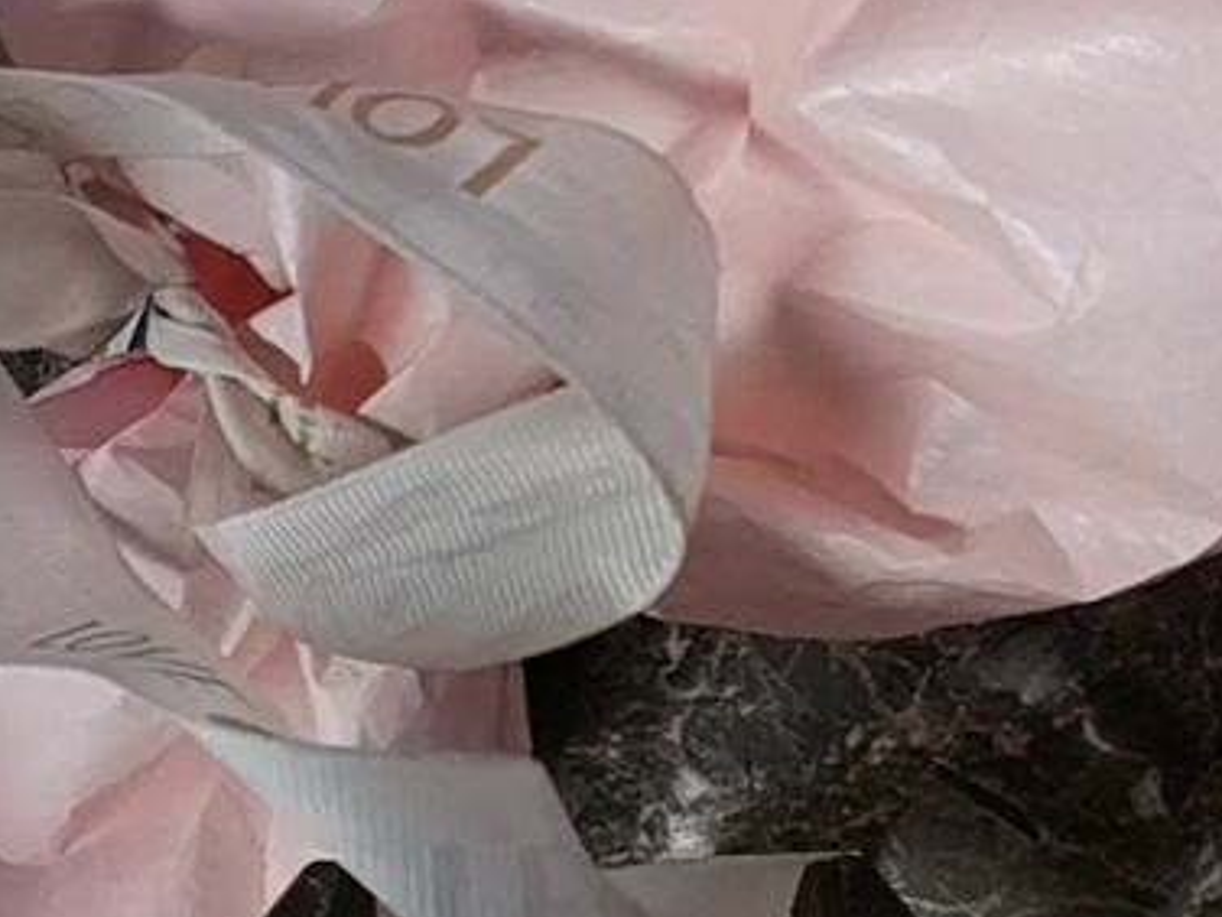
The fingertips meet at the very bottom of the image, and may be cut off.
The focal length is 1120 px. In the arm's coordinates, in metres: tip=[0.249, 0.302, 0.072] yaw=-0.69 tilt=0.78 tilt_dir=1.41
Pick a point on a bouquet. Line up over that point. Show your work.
Bouquet: at (937, 53)
Spot straight below the gripper: (585, 912)
Offset right in the picture ~ 0.037 m
Offset up in the picture ~ 0.071 m
Picture right, in the arm's axes = (cos(yaw), sin(yaw)) = (cos(-0.69), sin(-0.69)) = (0.771, -0.637)
Picture up, in the arm's axes = (-sin(yaw), cos(yaw)) = (0.637, 0.771)
Move = offset right * picture right + offset up * picture up = 0.037 * (0.771, -0.637) + 0.071 * (0.637, 0.771) = (0.074, 0.031) m
New position = tip + move = (0.249, 0.302) + (0.074, 0.031) = (0.323, 0.333) m
Length of the move = sqrt(0.074**2 + 0.031**2) = 0.080 m
Lined up before moving (within 0.02 m)? 0.080 >= 0.02, so no
